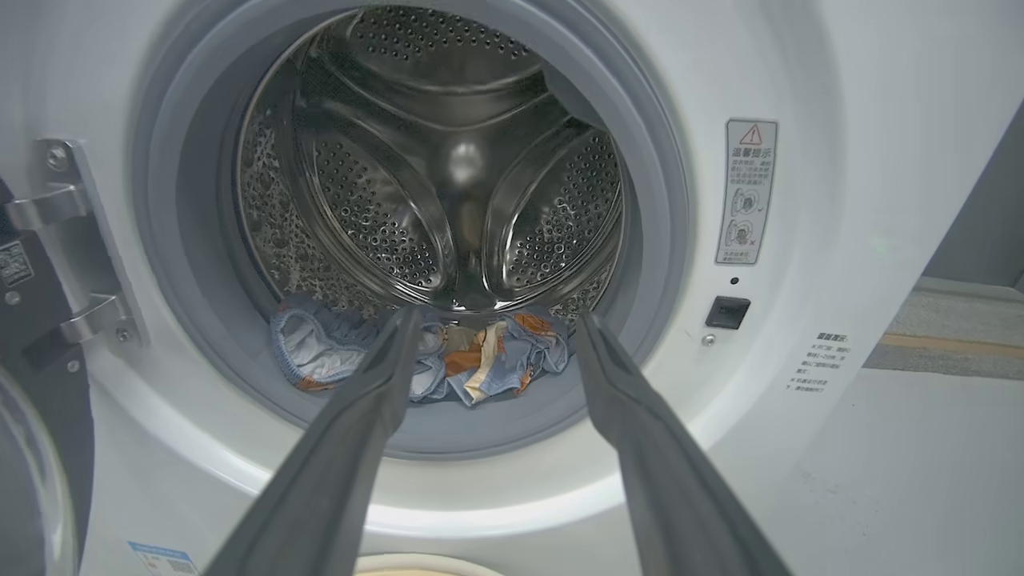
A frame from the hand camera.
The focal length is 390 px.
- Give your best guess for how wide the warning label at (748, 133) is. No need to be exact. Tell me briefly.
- Maybe 3 cm.
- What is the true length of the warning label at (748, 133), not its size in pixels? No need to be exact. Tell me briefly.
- It's 8 cm long.
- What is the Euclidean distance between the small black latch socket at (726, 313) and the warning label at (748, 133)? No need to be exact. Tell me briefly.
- Around 11 cm.
